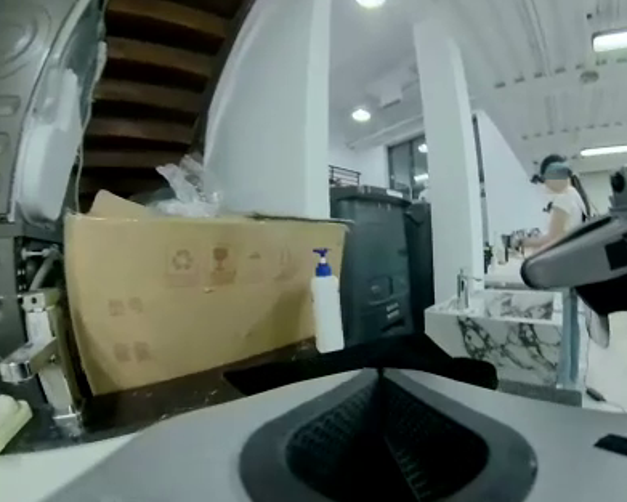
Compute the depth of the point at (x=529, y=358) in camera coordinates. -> 19.1 in
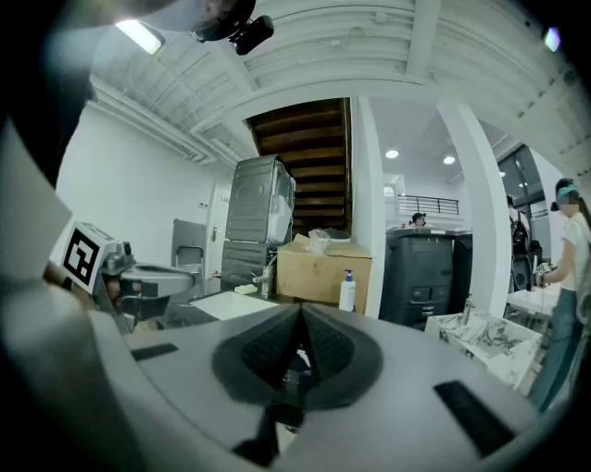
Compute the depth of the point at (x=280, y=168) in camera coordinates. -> 52.0 in
